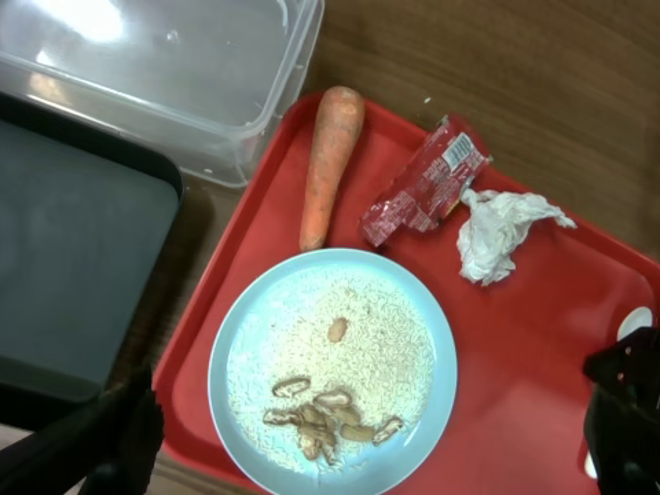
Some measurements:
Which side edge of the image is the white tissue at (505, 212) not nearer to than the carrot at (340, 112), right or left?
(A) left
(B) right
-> A
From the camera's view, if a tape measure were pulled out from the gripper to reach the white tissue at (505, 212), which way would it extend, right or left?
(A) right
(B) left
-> A
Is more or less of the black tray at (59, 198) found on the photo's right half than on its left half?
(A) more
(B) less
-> B
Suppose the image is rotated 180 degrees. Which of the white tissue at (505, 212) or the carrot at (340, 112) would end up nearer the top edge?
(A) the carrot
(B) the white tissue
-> B
